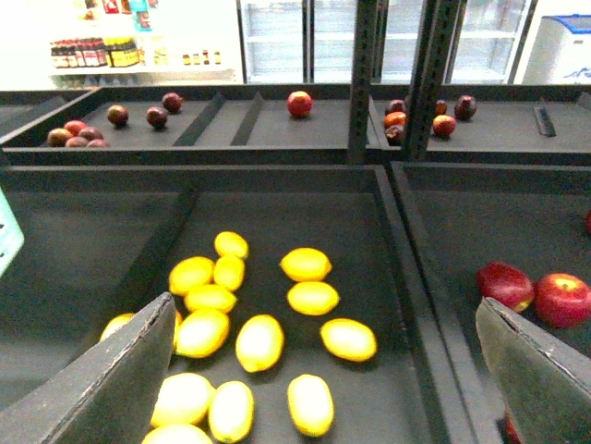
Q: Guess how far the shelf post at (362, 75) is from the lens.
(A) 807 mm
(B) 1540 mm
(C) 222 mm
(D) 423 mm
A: (A) 807 mm
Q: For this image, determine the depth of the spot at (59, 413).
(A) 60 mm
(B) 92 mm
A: (A) 60 mm
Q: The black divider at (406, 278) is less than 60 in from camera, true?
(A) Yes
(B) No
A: (A) Yes
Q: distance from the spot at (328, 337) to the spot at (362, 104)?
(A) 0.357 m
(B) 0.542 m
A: (B) 0.542 m
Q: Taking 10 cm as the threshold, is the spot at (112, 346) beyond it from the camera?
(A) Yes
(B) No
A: (B) No
